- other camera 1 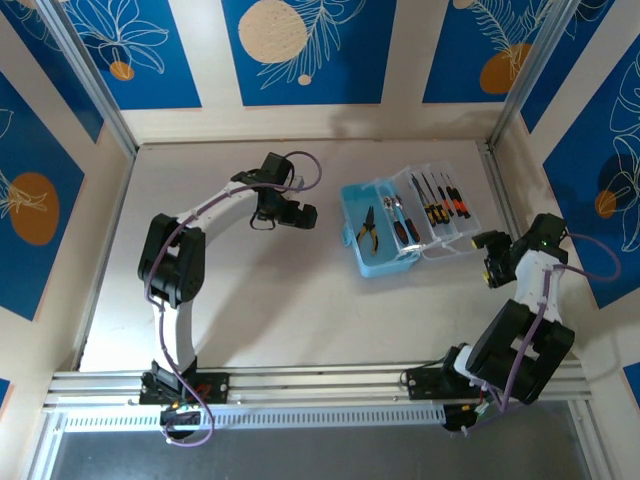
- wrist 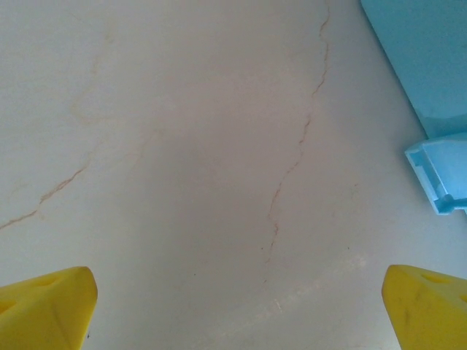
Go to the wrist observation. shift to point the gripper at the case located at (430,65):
right: 9.9 centimetres; up: 5.9 centimetres
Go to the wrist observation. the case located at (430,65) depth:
14.6 centimetres
